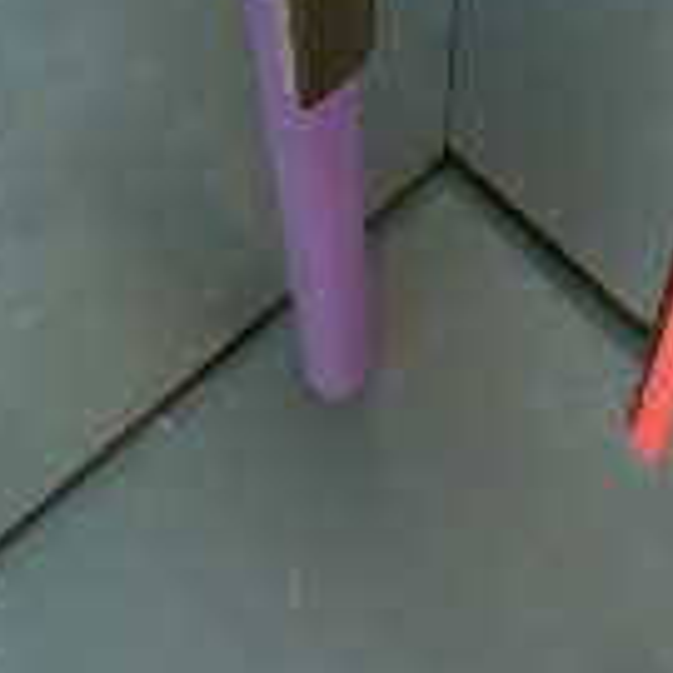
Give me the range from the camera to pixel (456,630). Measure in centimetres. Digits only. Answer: 29.0
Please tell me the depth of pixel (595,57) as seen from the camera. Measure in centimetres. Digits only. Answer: 35.8
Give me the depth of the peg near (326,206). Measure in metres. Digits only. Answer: 0.283
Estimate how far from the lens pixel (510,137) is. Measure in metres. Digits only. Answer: 0.383
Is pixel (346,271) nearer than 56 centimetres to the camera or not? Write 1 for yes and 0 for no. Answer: 1
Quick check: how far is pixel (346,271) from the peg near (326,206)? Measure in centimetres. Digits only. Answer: 2.9
